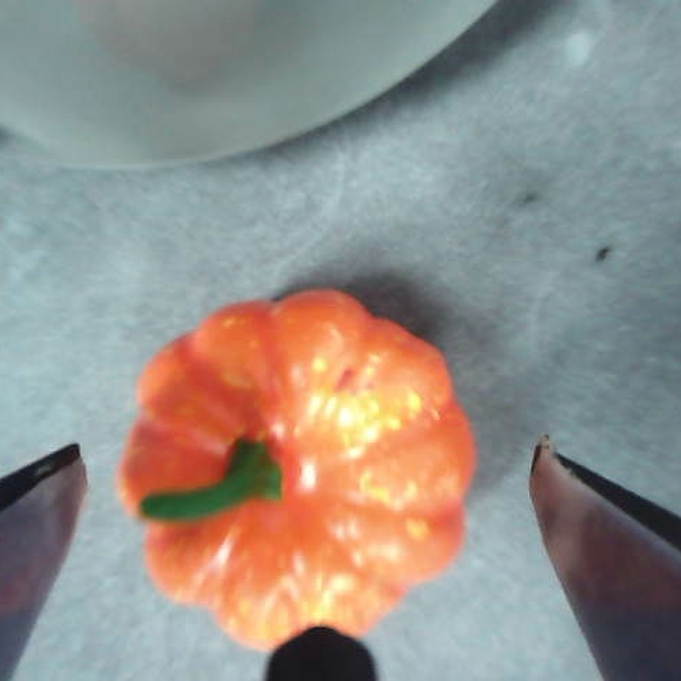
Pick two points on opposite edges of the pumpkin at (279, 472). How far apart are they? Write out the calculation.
Real span: about 7.9 cm
Edge pixels: (121, 499), (472, 440)
Apparent span = sqrt((472 - 121)^2 + (499 - 440)^2) = 356 px
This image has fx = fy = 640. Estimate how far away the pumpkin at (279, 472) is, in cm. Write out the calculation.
Distance from the camera = focal length * real span / apparent span = 640 * 7.9 / 356 = 14.2 cm
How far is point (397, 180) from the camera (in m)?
0.182
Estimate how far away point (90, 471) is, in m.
0.195
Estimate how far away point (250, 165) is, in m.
0.187
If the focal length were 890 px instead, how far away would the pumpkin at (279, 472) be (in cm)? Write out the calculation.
Distance from the camera = focal length * real span / apparent span = 890 * 7.9 / 356 = 19.8 cm
